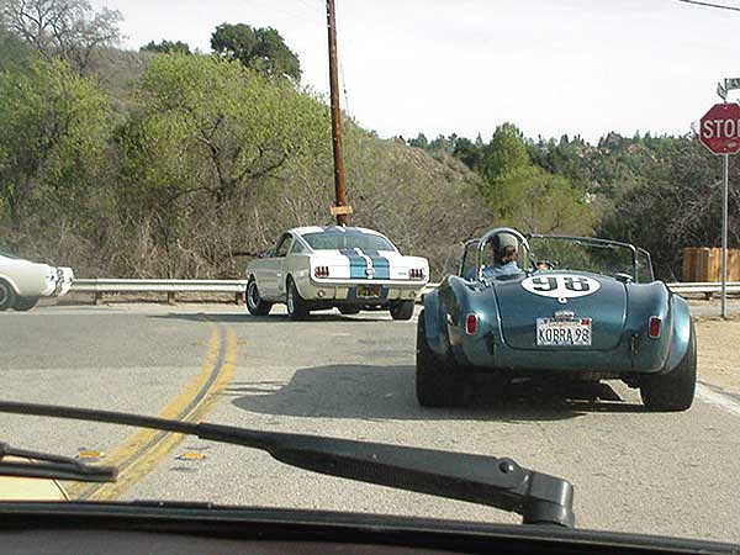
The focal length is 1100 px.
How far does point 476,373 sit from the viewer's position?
317 inches

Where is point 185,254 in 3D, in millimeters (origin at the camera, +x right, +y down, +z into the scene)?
(-5890, -729, 35219)

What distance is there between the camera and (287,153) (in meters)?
37.8

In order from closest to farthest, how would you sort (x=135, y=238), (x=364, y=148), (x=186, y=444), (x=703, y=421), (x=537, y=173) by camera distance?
(x=186, y=444) < (x=703, y=421) < (x=135, y=238) < (x=364, y=148) < (x=537, y=173)

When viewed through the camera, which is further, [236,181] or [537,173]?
[537,173]

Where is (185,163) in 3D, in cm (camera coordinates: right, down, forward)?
(-636, -393, 3800)

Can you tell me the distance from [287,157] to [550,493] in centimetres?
3580

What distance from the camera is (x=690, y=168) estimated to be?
3688 cm

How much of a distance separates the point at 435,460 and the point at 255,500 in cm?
305

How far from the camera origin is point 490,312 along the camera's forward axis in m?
7.68

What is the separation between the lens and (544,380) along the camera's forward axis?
330 inches

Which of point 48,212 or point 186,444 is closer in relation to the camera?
point 186,444

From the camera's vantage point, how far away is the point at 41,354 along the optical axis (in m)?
12.2

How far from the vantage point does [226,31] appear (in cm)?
7306

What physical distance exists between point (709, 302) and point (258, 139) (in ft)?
56.6

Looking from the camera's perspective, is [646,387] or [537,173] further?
[537,173]

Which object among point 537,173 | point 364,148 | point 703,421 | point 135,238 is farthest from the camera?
point 537,173

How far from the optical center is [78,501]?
2.74 m

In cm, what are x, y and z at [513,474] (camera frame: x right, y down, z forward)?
(32, 44, 248)

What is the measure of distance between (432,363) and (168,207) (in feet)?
103

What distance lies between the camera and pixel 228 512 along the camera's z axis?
2.50 meters

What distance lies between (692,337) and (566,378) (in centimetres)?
97

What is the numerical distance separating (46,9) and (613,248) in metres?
33.7
